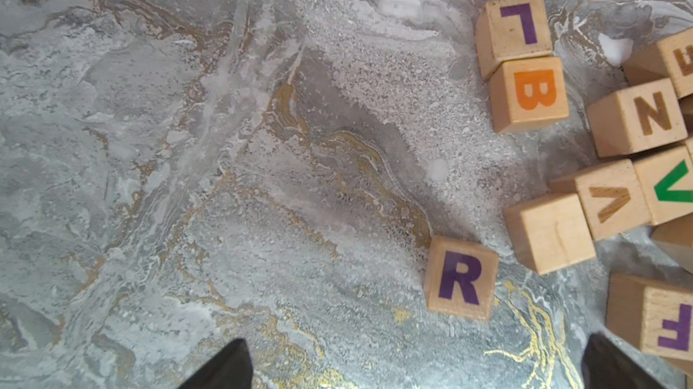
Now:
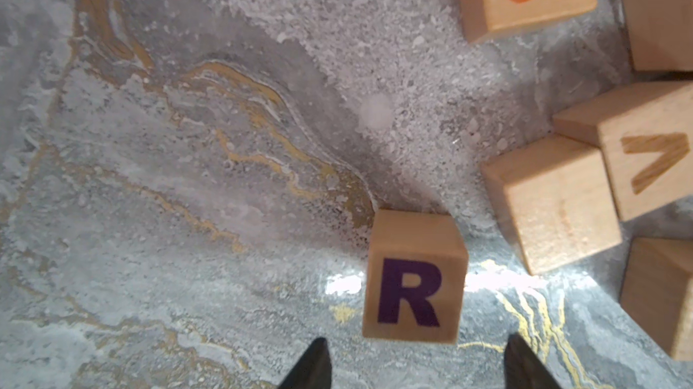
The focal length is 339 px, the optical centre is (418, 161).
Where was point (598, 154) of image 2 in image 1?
[576, 196]
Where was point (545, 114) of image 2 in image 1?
[544, 180]
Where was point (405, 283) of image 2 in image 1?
[458, 270]
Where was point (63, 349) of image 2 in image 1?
[191, 324]
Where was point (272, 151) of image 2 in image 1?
[369, 189]
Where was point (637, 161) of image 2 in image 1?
[600, 202]
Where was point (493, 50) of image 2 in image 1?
[511, 139]
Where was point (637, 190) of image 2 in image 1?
[601, 220]
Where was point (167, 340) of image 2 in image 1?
[268, 324]
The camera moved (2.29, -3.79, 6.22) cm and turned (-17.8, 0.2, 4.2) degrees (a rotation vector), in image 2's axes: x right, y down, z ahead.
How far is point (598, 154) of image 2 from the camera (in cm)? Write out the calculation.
Match in image 1: (576, 196)
Lens distortion: small
With the camera's turn undone = (576, 196) rotated by (17.8, -0.2, -4.2) degrees = (576, 78)
Shift in y = 78 - 154 = -76 px
Pixels from centre = 78 - 161 = -83 px
Depth = (focal length * move down - pixels from centre * move ahead) / shift = (339 * (-3.79) - (-83) * 6.22) / (-76) = (-1284.81 - (-516.26)) / (-76) = -768.55 / (-76) = 10.1 cm
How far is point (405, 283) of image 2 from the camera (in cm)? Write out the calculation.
Match in image 1: (458, 270)
Lens distortion: small, but non-square pixels can throw off triangulation
Estimated depth: about 10.0 cm
